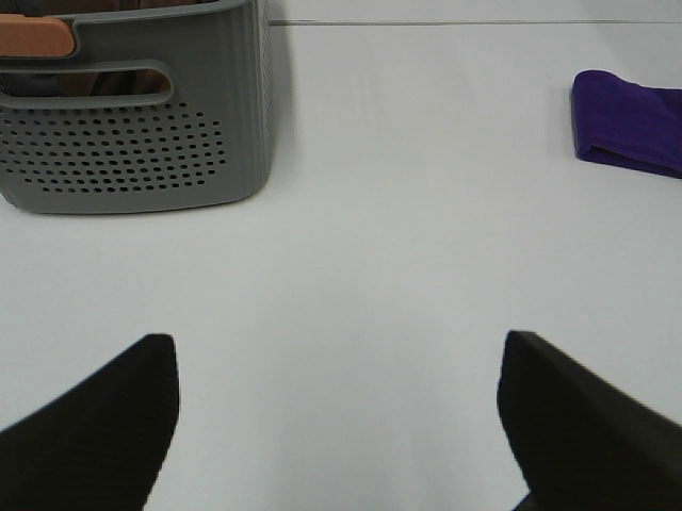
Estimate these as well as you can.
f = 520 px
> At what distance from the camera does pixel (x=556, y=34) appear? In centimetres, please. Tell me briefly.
Around 70.0 cm.
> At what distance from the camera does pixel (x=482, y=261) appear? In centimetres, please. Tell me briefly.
Around 45.5 cm.
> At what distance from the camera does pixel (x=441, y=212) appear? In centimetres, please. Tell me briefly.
Around 49.0 cm.
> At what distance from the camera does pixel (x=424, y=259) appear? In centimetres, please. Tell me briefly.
Around 45.4 cm.
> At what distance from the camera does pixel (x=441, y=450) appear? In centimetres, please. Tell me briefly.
Around 35.3 cm.
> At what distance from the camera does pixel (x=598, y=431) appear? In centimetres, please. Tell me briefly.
Around 8.2 cm.
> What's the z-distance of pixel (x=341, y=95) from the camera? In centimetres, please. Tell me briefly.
Approximately 59.7 cm.
